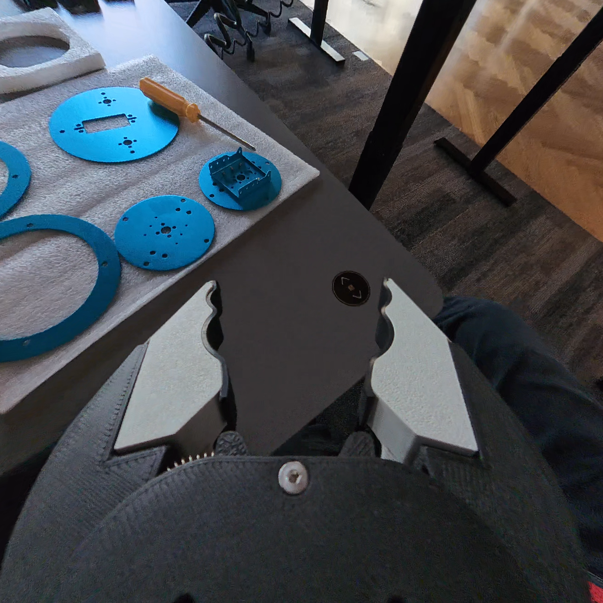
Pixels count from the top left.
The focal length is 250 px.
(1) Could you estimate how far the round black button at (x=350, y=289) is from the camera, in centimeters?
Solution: Its depth is about 22.6 cm.
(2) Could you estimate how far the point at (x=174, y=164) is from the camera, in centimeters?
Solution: Its depth is about 25.4 cm.
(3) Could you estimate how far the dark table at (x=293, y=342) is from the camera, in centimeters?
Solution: Its depth is about 20.0 cm.
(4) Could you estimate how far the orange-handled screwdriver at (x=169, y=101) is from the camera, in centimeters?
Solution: Its depth is about 26.9 cm.
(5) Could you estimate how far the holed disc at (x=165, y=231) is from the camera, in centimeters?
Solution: Its depth is about 22.1 cm.
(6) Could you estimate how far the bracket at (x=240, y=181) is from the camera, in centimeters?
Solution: Its depth is about 25.0 cm.
